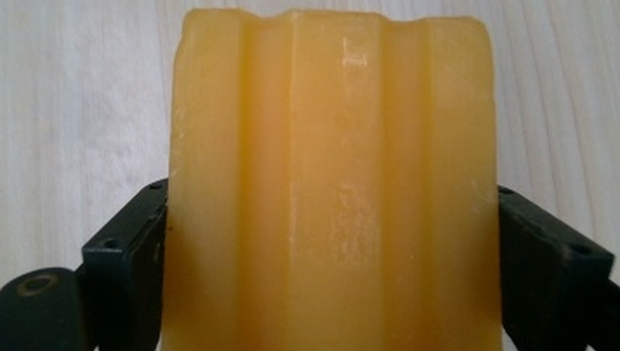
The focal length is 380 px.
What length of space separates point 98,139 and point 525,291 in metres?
0.165

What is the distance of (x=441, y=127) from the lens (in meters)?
0.079

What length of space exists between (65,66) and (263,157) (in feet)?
0.462

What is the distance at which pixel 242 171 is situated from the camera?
7.6 centimetres

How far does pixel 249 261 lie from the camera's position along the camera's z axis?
75mm

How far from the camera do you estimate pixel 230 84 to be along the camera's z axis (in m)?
0.077

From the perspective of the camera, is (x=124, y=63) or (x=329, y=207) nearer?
(x=329, y=207)

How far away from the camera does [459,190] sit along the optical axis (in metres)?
0.078

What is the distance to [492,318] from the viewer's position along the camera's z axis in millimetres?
79

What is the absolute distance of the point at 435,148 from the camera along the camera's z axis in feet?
0.257

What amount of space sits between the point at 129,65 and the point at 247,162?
0.122 metres

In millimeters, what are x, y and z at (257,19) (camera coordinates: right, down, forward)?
(-11, -34, 81)

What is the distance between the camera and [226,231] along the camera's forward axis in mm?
74

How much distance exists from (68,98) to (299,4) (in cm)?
11.3

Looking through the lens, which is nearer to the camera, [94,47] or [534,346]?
[534,346]

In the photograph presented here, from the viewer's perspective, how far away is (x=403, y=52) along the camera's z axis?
8.0 centimetres

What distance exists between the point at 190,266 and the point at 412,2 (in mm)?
160

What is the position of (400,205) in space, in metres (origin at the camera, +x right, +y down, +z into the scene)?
(0.018, 0.006, 0.077)

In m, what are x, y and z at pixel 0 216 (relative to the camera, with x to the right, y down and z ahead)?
(-0.135, 0.018, 0.155)

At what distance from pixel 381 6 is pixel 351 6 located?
14 mm
